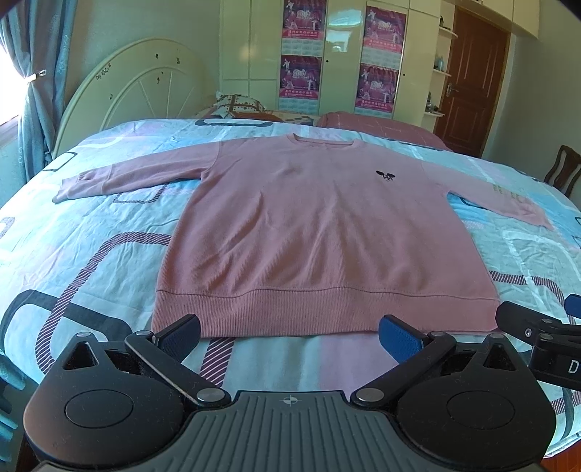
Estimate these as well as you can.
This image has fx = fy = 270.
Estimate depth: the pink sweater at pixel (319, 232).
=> Somewhere near 39.5 cm.
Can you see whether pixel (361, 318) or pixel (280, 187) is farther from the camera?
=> Pixel (280, 187), by depth.
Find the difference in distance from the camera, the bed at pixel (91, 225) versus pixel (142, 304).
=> It's 9.8 cm deeper.
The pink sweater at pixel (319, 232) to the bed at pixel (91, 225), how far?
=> Approximately 39.4 cm.
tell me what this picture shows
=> a pink long-sleeved sweater is spread out flat on a bed in a bedroom, with a black gripper in the foreground.
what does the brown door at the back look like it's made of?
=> it looks like it's made of wood.
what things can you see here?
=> bed, pink sweater, cabinets, posters, curtain, door, black gripper
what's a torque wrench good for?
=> it lets you tighten a bolt to a set amount of torque so it's not too loose or too tight.
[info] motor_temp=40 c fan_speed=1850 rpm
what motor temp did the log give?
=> 40 c
